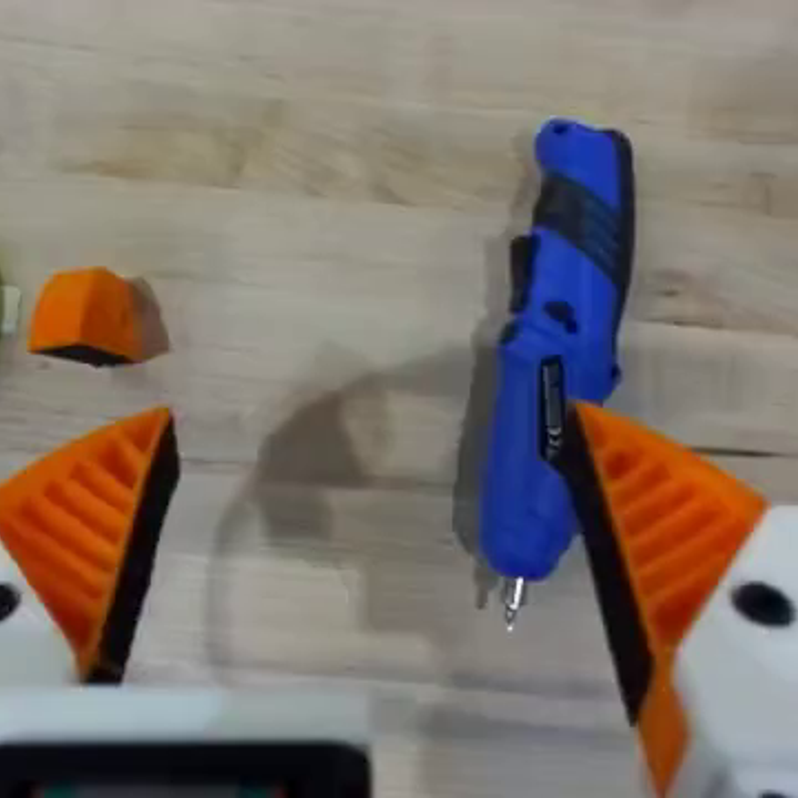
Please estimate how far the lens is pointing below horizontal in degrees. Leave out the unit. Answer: 86
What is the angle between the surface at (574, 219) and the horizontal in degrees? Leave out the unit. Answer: 14
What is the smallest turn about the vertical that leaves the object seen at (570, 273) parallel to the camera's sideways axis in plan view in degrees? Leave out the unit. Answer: 82
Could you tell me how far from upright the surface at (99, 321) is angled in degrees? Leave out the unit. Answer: 3
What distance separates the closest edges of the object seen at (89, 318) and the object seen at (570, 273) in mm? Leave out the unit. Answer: 157
